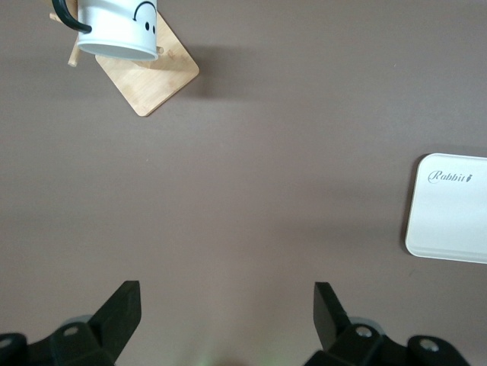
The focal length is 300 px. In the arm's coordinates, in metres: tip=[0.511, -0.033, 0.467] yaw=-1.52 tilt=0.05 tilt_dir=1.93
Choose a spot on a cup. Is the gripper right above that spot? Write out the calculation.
Cup: at (116, 28)
Where the gripper would land: (252, 192)
Gap right in the image ≈ -0.139 m
Gap up in the image ≈ 0.222 m
Image right, in the arm's axes = (cos(yaw), sin(yaw)) = (cos(-1.52), sin(-1.52)) = (0.051, -0.999)
Image up, in the arm's axes = (-sin(yaw), cos(yaw)) = (0.999, 0.051)
Move = gap right * image right + gap up * image up = -0.139 * (0.051, -0.999) + 0.222 * (0.999, 0.051) = (0.215, 0.150) m
New position = tip + move = (0.511, -0.033) + (0.215, 0.150) = (0.726, 0.117) m
Length of the move = sqrt(0.215^2 + 0.150^2) = 0.262 m
Lined up (within 0.02 m)? 0.262 >= 0.02, so no
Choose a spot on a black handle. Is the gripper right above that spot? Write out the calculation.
Black handle: at (68, 20)
Where the gripper would land: (252, 192)
Gap right in the image ≈ -0.175 m
Gap up in the image ≈ 0.220 m
Image right, in the arm's axes = (cos(yaw), sin(yaw)) = (cos(-1.52), sin(-1.52)) = (0.051, -0.999)
Image up, in the arm's axes = (-sin(yaw), cos(yaw)) = (0.999, 0.051)
Move = gap right * image right + gap up * image up = -0.175 * (0.051, -0.999) + 0.220 * (0.999, 0.051) = (0.211, 0.186) m
New position = tip + move = (0.511, -0.033) + (0.211, 0.186) = (0.722, 0.153) m
Length of the move = sqrt(0.211^2 + 0.186^2) = 0.281 m
Lined up (within 0.02 m)? 0.281 >= 0.02, so no
